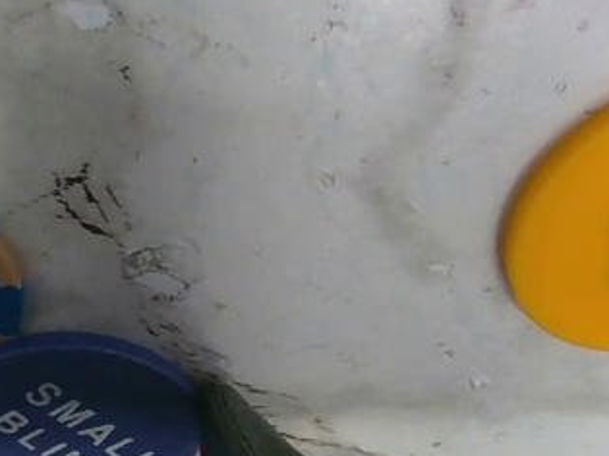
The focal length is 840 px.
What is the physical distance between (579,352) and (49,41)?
0.101m

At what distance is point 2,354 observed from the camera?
12.9 cm

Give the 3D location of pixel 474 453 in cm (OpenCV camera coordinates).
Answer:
(3.1, 4.3, 16.7)

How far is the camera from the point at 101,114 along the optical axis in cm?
11.1

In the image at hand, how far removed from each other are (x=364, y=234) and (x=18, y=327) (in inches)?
2.21

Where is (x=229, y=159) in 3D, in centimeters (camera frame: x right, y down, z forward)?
(-1.1, -0.9, 11.9)

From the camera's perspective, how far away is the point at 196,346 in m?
0.140

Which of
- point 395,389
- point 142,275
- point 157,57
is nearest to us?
point 157,57

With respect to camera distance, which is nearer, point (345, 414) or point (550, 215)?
point (550, 215)

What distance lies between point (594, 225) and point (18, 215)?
82mm

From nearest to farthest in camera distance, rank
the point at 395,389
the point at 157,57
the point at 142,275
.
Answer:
the point at 157,57 < the point at 142,275 < the point at 395,389

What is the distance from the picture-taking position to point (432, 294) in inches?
5.52

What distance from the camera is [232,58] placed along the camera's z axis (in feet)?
0.361

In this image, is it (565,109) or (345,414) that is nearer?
(565,109)

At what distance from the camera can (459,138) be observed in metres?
0.123

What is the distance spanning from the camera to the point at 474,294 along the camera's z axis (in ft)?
0.464

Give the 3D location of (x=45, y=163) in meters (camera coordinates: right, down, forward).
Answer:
(-0.036, -0.009, 0.114)

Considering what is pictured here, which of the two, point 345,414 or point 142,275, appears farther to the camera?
point 345,414

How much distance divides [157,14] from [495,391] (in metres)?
0.091

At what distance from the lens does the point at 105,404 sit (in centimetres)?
13.8

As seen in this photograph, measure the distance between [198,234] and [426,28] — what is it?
4.2cm

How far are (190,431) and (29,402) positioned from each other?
0.029m

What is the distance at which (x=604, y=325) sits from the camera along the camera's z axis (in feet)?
0.472
